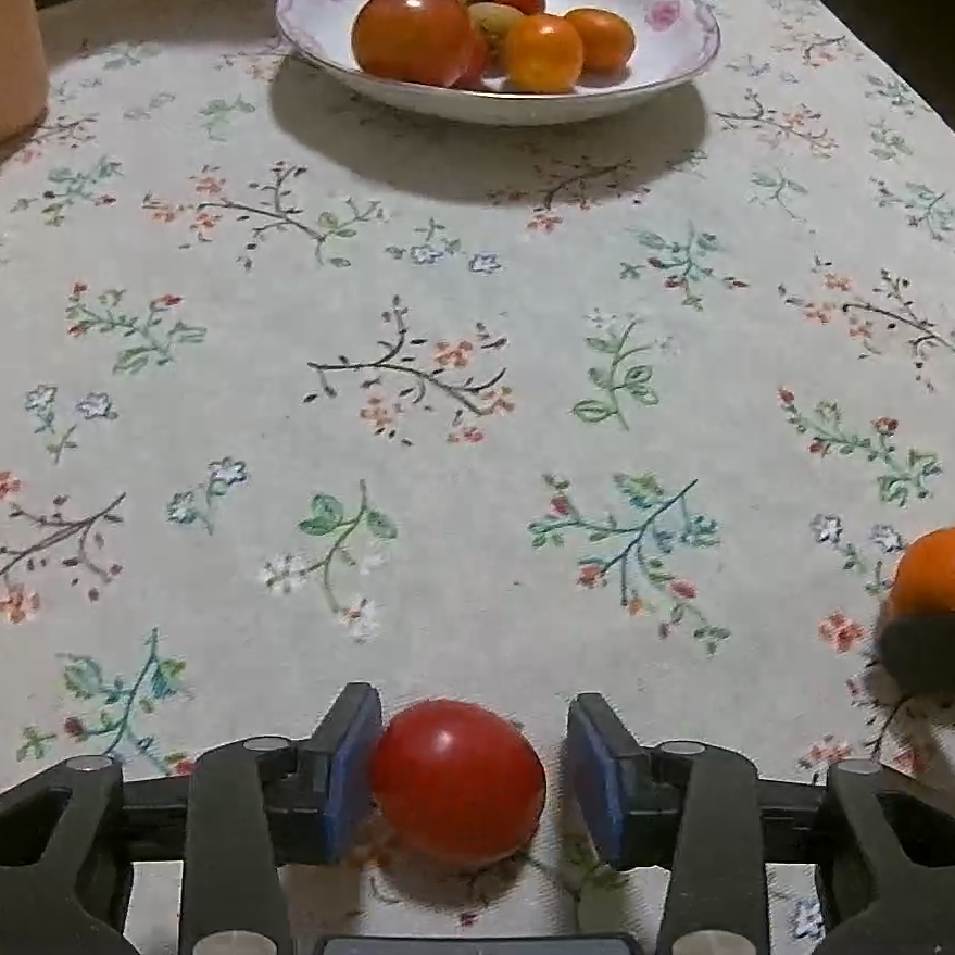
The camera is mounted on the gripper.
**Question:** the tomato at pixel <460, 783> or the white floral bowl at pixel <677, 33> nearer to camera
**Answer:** the tomato

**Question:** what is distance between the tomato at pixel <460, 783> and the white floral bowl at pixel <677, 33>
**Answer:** ~12.3in

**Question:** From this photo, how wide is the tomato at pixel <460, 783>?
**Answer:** ~1.2in

